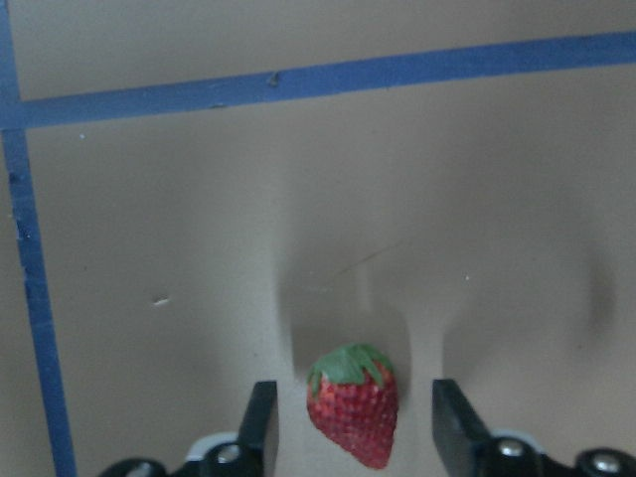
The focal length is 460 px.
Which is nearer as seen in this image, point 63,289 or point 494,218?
point 494,218

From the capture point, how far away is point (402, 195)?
15.9 cm

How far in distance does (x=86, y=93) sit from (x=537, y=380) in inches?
7.51

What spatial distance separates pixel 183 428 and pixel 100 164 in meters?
0.106

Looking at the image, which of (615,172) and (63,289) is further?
(63,289)

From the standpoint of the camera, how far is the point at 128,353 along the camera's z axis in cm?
17.8

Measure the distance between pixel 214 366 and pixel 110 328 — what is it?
4.3cm

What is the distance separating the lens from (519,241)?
0.156 meters

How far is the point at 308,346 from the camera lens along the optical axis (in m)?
0.170

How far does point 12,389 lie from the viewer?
0.612 ft

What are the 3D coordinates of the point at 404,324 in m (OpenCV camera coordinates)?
(0.031, 0.030, 0.165)

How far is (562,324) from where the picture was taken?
158 mm

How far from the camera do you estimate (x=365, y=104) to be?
156 millimetres

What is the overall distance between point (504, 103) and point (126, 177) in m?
0.135

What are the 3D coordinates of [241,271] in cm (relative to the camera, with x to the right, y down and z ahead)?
(-2.8, 1.2, 16.9)

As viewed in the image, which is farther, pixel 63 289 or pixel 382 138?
pixel 63 289

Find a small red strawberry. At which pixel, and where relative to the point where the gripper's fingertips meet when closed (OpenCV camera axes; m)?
(353, 417), offset (-0.002, -0.002, -0.017)

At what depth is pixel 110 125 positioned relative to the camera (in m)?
0.168
